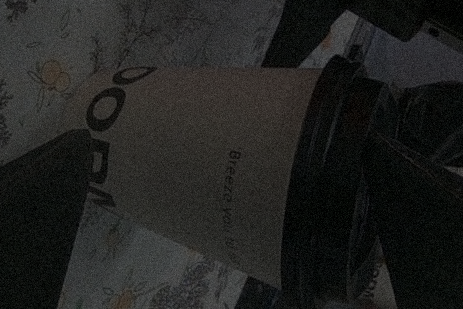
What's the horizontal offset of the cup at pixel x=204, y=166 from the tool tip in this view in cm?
left 0.7 centimetres

